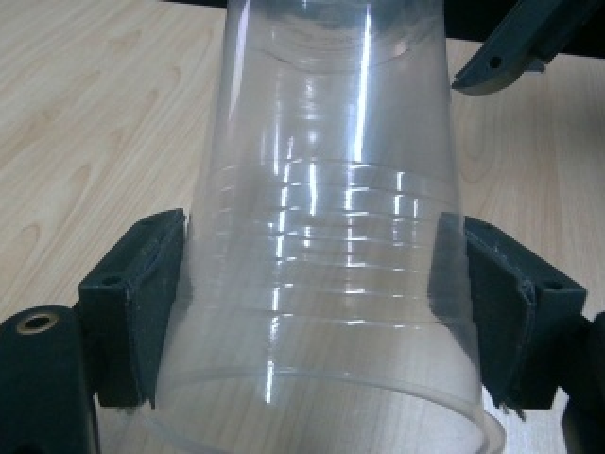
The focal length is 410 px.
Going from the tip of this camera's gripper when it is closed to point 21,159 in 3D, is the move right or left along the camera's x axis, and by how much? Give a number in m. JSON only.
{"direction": "left", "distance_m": 0.181}

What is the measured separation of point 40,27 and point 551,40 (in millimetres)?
415

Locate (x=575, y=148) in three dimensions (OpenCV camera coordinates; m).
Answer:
(0.167, -0.048, 0.264)

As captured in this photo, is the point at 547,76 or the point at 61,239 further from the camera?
the point at 547,76

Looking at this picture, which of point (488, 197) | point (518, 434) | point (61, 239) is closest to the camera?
point (518, 434)

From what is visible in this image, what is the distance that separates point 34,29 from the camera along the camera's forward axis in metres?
0.35

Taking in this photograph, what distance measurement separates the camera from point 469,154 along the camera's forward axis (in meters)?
0.26

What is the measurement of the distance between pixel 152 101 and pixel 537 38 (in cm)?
24.9

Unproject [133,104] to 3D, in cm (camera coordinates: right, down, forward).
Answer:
(-12.2, -8.7, 28.4)

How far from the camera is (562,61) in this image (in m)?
0.33

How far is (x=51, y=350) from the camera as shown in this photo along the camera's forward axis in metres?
0.06

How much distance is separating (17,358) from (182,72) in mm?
292

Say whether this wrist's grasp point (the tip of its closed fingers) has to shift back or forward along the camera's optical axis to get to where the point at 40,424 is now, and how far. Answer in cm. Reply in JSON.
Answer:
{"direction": "back", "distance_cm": 6.5}

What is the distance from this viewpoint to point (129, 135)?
10.36 inches

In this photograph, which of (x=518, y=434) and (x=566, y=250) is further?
(x=566, y=250)

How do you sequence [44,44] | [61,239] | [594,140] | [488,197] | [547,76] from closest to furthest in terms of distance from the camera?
[61,239] → [488,197] → [594,140] → [547,76] → [44,44]

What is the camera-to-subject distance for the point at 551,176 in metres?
0.25

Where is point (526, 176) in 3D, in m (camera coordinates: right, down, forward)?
(0.129, -0.029, 0.247)

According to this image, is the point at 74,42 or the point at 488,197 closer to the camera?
the point at 488,197

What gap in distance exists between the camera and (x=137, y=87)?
0.976 ft

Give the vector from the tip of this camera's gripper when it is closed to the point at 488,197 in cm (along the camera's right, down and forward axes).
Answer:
(10.1, -2.3, 12.3)

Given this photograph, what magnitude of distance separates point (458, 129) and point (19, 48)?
362 millimetres

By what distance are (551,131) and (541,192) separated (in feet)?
0.20

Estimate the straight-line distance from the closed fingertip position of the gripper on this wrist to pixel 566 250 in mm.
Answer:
164

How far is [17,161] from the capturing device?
245 mm

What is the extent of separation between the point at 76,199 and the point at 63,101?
107 mm

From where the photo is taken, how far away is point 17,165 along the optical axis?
0.24m
